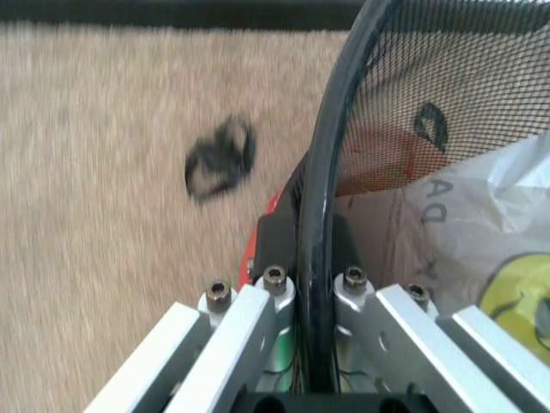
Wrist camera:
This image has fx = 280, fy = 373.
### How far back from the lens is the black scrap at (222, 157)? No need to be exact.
about 352 millimeters

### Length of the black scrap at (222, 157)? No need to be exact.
about 101 millimeters

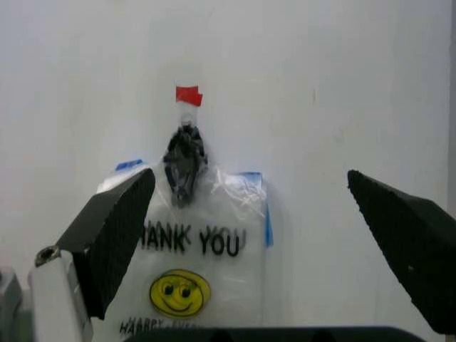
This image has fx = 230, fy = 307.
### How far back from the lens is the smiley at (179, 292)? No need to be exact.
about 452 millimeters

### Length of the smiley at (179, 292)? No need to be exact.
about 121 millimeters

